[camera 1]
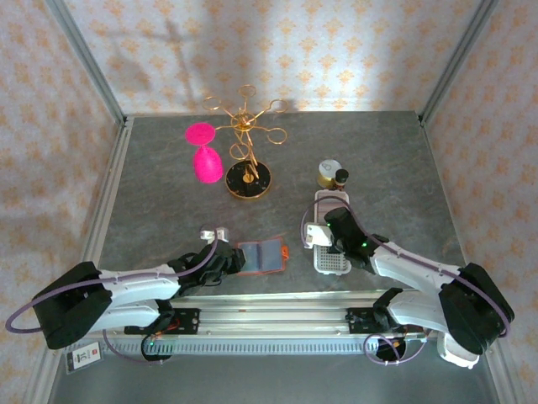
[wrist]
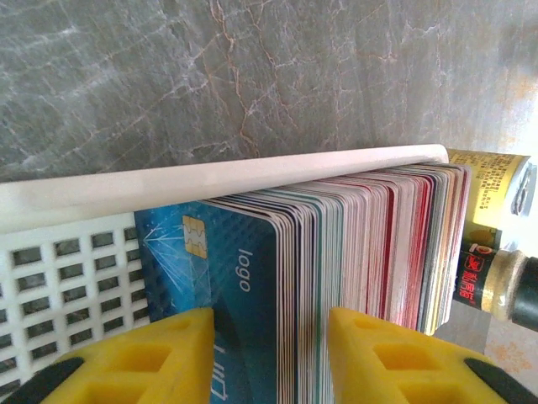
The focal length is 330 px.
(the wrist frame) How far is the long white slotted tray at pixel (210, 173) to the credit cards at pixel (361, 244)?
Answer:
about 0.051 m
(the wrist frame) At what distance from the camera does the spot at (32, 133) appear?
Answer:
about 0.085 m
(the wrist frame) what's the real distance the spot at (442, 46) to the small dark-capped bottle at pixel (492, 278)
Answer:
about 0.158 m
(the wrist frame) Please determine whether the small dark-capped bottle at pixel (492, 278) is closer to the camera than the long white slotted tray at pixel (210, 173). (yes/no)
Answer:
no
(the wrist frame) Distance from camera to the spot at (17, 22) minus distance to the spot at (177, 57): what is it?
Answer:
about -0.027 m
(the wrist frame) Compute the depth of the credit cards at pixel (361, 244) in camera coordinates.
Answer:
about 0.099 m
